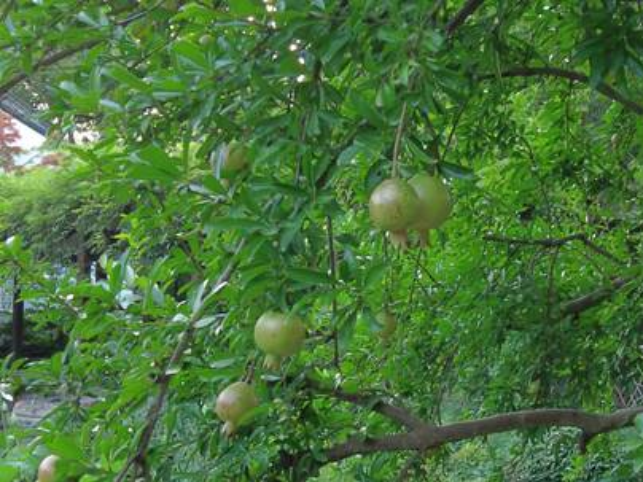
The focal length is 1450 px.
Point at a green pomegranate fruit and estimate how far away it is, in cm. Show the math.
Position in the image: (430, 206)
Edges: (427, 245), (430, 177)
Apparent span = √((430 - 427)² + (245 - 177)²) = 68 px
Real span ≈ 9.2 cm
Distance from the camera = focal length · real span / apparent span = 1450 · 9.2 / 68 = 196.2 cm
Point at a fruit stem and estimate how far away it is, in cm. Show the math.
Position in the image: (398, 140)
Edges: (393, 177), (405, 101)
Apparent span = √((405 - 393)² + (177 - 101)²) = 77 px
Real span ≈ 10.2 cm
Distance from the camera = focal length · real span / apparent span = 1450 · 10.2 / 77 = 192.1 cm
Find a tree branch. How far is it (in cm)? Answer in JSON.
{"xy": [476, 430], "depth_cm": 269.4}
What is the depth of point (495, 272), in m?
3.282
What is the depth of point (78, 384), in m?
2.391
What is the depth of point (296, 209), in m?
1.984
